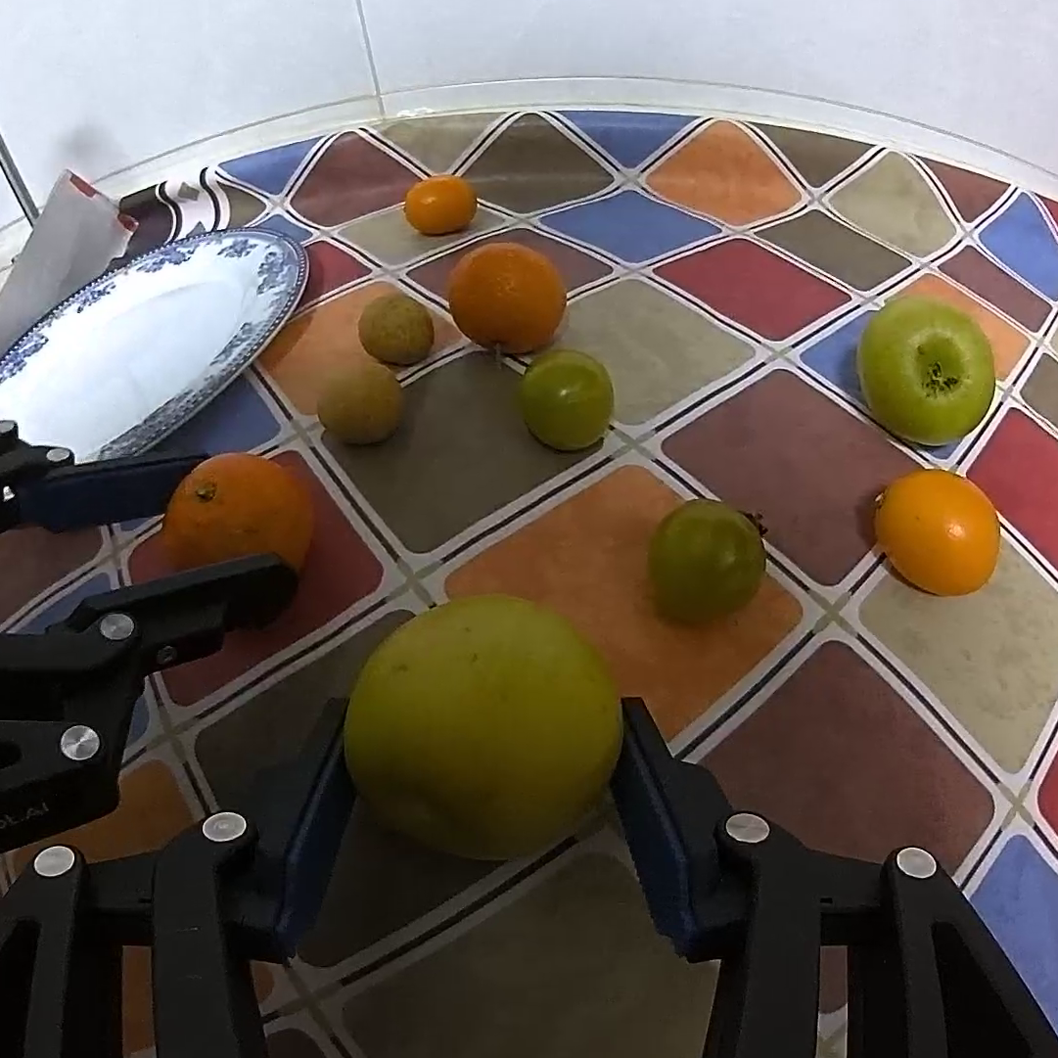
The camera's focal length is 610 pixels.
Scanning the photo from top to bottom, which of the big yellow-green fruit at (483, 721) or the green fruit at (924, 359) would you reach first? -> the green fruit
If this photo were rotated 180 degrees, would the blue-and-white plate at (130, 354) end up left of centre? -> no
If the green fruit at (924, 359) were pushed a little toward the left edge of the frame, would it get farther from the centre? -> no
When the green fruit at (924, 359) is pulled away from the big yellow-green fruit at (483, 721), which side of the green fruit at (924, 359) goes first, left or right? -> right
